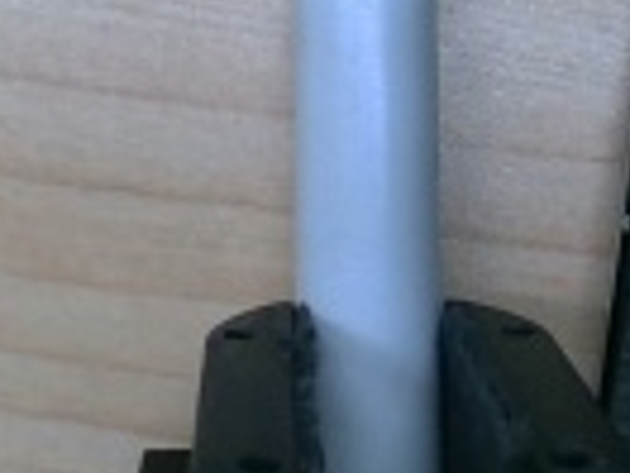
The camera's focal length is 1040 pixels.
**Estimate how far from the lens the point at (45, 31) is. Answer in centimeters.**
12.2

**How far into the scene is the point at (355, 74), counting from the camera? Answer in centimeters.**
9.0

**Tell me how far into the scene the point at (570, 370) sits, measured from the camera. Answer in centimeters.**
8.2

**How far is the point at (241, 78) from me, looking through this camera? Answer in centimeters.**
12.1

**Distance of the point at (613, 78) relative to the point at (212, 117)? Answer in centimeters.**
4.6

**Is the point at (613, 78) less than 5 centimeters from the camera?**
no

